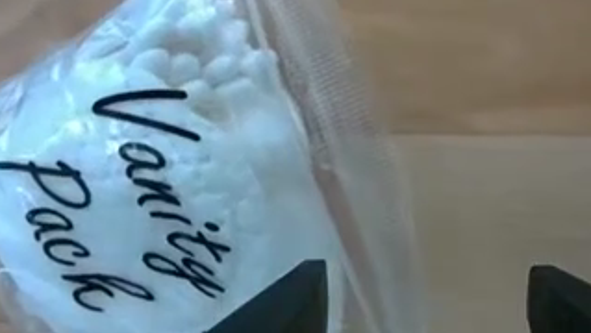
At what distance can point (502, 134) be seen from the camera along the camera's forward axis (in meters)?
0.106

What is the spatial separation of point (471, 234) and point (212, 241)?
0.177 feet

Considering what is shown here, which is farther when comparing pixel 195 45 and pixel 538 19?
pixel 195 45

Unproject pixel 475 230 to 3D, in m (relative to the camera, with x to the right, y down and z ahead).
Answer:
(0.035, 0.012, 0.111)

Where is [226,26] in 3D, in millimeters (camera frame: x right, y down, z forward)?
(-14, -29, 130)

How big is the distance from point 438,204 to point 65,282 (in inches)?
3.48

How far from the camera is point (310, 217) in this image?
0.401 ft

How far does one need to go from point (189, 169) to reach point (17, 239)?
48mm

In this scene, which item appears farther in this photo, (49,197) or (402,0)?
(49,197)

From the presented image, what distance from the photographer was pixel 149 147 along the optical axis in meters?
0.132

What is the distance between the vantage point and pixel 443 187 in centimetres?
11.3

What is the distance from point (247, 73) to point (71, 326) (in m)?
0.074

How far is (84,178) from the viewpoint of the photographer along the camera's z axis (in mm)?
138

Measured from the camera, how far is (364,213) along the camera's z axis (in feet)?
0.393

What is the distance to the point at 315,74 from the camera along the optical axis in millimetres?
123

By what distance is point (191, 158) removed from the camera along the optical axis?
0.426ft

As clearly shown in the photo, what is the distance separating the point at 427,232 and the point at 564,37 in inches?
1.75

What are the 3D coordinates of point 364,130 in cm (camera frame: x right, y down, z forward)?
(1.4, -0.7, 11.9)

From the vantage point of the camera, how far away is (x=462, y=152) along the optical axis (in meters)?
0.110

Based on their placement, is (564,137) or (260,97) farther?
(260,97)

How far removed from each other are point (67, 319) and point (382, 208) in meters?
0.081
